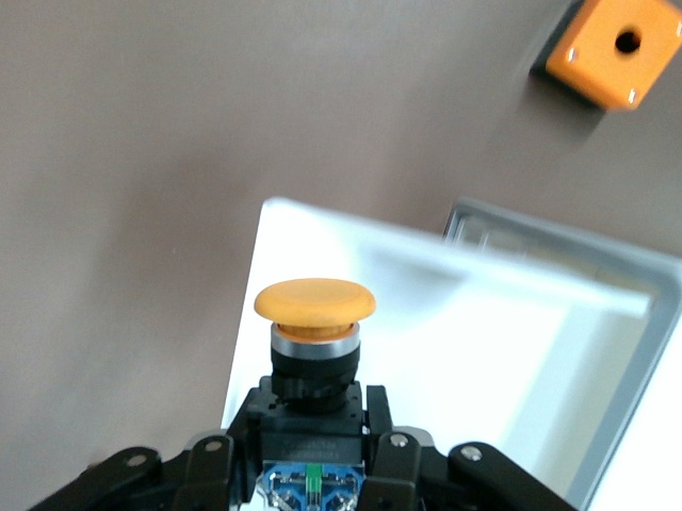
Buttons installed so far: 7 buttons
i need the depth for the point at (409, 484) Depth: 0.091 m.
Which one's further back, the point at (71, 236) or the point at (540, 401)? The point at (71, 236), it's more distant.
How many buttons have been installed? 7 buttons
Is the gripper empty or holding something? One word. Holding
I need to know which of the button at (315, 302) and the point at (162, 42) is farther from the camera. That's the point at (162, 42).
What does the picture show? A black gripper holds a push button with a yellow mushroom-shaped head above a grey surface, with a white tray-like object and an orange box with a hole nearby.
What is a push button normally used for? Switching a machine on or off
